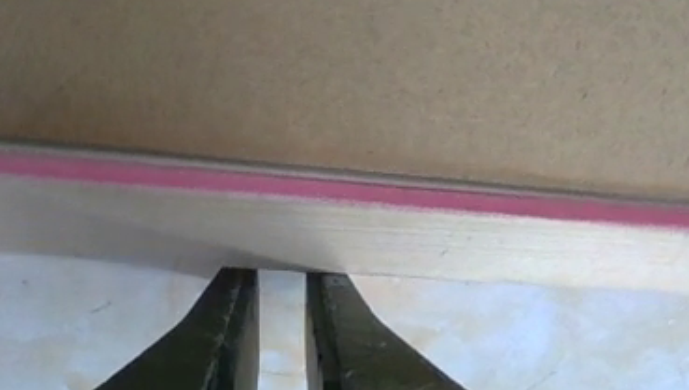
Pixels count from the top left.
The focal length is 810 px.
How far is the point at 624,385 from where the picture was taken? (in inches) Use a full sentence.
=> The distance between the lens and the point at 624,385 is 7.5 in.
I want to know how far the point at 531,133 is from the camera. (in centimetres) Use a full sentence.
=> The distance from the camera to the point at 531,133 is 14.2 cm.
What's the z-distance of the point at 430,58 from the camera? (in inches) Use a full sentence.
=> The depth of the point at 430,58 is 5.2 in.
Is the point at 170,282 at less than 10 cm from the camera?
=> No
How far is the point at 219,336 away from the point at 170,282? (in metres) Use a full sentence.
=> The Euclidean distance from the point at 219,336 to the point at 170,282 measures 0.053 m.
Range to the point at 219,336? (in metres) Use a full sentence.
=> The z-distance from the camera to the point at 219,336 is 0.100 m.
